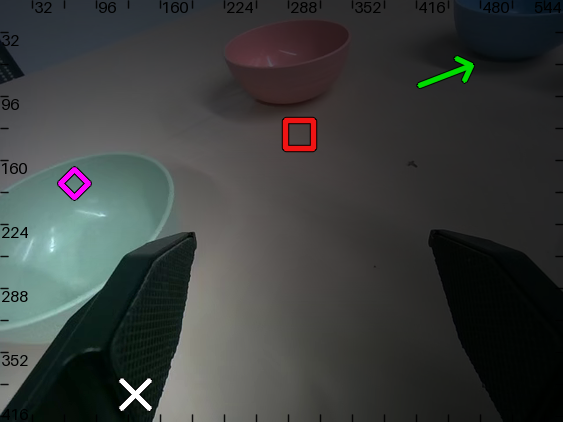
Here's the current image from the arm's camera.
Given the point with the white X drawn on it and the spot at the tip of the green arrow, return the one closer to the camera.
The point with the white X drawn on it.
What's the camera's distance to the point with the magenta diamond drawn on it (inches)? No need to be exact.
About 10 in.
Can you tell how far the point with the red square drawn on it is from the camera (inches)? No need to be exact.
About 13 in.
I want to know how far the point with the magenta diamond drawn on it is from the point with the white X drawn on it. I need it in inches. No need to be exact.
About 9 in.
